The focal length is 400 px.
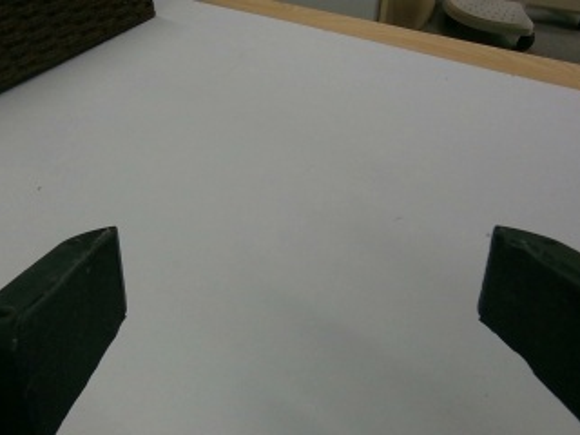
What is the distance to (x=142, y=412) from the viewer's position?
0.18 m

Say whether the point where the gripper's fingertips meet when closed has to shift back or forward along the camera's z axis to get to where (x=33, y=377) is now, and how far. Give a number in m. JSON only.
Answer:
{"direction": "back", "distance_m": 0.053}

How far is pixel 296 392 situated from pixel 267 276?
0.07m

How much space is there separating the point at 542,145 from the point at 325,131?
0.16 metres

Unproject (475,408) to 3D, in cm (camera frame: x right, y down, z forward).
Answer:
(8.3, 8.6, 18.1)

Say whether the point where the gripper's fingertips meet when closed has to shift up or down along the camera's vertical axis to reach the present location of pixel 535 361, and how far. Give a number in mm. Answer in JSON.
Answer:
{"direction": "down", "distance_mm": 23}

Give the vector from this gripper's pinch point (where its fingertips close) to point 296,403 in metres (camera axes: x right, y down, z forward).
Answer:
(0.001, 0.080, 0.070)

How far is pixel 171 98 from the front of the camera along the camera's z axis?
36.5cm

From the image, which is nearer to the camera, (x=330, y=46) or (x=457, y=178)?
(x=457, y=178)

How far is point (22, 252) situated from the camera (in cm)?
24.6

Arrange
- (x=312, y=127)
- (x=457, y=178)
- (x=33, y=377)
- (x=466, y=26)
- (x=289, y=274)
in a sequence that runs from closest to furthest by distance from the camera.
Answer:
(x=33, y=377)
(x=289, y=274)
(x=457, y=178)
(x=312, y=127)
(x=466, y=26)

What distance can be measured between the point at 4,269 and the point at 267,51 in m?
0.32

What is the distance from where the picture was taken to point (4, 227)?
26.1cm

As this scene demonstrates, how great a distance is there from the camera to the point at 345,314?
21.4 centimetres

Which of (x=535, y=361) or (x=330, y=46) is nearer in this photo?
(x=535, y=361)

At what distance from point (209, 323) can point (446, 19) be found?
6.596 ft

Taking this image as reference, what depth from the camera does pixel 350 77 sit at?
1.249ft

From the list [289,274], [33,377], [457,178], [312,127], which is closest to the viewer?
[33,377]

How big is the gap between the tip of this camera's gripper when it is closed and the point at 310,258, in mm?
128

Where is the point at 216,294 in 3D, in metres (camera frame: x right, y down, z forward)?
(-0.042, 0.044, 0.223)

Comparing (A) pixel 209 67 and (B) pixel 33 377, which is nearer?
(B) pixel 33 377

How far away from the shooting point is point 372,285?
225mm

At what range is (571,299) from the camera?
0.07 metres

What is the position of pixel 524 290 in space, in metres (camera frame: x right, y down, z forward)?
(0.048, 0.015, 0.084)

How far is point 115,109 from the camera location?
35.7 cm

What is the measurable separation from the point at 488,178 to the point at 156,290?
0.23m

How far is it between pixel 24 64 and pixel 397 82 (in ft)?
1.23
